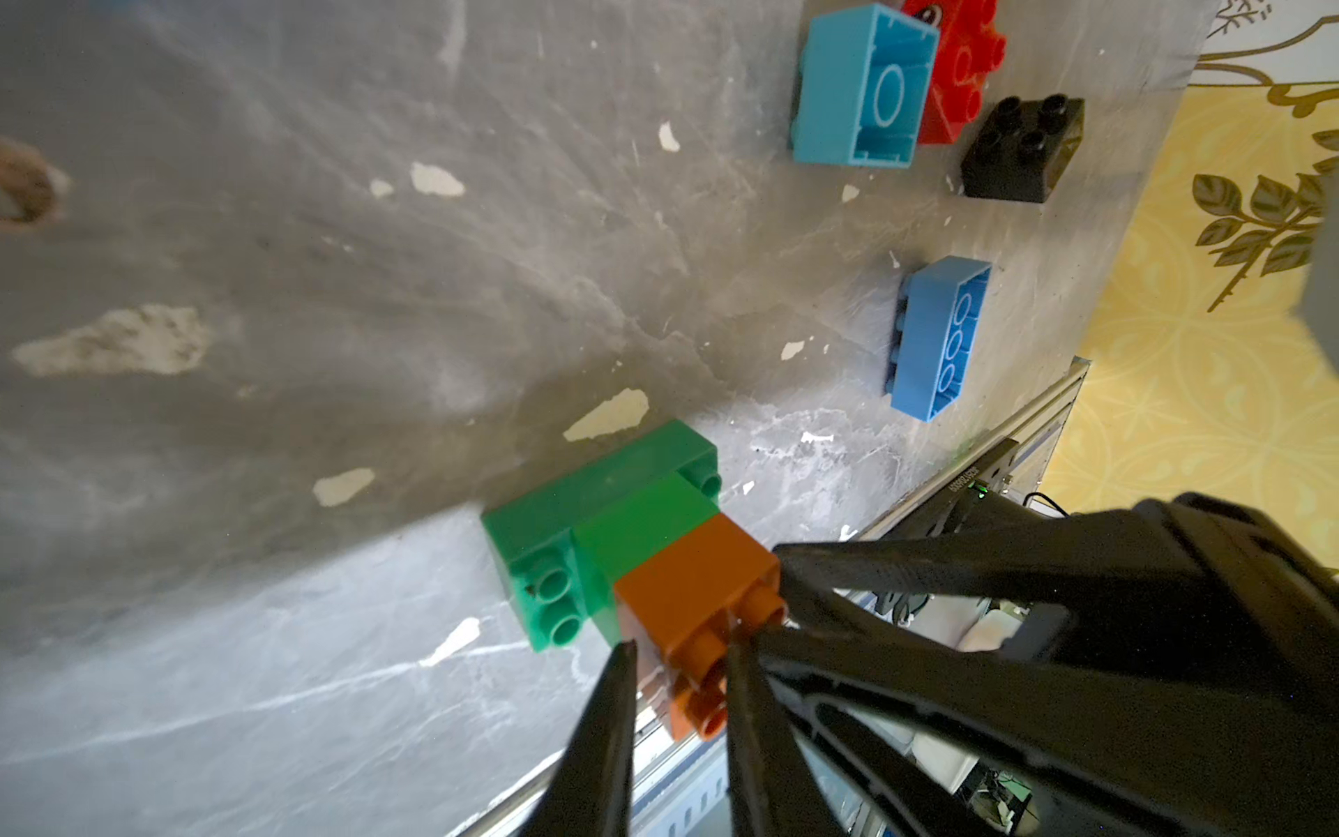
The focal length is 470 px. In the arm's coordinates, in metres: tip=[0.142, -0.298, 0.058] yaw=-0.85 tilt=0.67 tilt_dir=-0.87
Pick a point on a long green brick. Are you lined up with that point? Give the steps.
Long green brick: pixel (550, 522)
Where the gripper would land if it went straight down: (673, 670)
Gap right in the image ≈ -0.006 m
Gap up in the image ≈ 0.013 m
Image right, in the arm's axes = (cos(yaw), sin(yaw)) = (cos(-0.85), sin(-0.85)) = (0.660, -0.751)
Image up, in the arm's axes = (-sin(yaw), cos(yaw)) = (0.751, 0.660)
Move = gap right · image right + gap up · image up = -0.006 · (0.660, -0.751) + 0.013 · (0.751, 0.660) = (0.006, 0.013) m
New position = tip + move = (0.142, -0.298) + (0.006, 0.013) = (0.148, -0.285) m
Distance to move = √(0.006² + 0.013²) = 0.014 m
Lined up (within 0.02 m)? 0.014 < 0.02, so yes
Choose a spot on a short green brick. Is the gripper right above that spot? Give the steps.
Short green brick: pixel (638, 537)
Where the gripper would land if it went straight down: (673, 670)
Gap right in the image ≈ 0.007 m, after correcting for the viewing angle (in raw pixels, the point is left of the landing spot)
Gap up in the image ≈ 0.014 m
Image right, in the arm's axes = (cos(yaw), sin(yaw)) = (cos(-0.85), sin(-0.85)) = (0.660, -0.751)
Image up, in the arm's axes = (-sin(yaw), cos(yaw)) = (0.751, 0.660)
Move = gap right · image right + gap up · image up = 0.007 · (0.660, -0.751) + 0.014 · (0.751, 0.660) = (0.015, 0.004) m
New position = tip + move = (0.142, -0.298) + (0.015, 0.004) = (0.157, -0.294) m
Distance to move = √(0.015² + 0.004²) = 0.016 m
Lined up (within 0.02 m)? 0.016 < 0.02, so yes
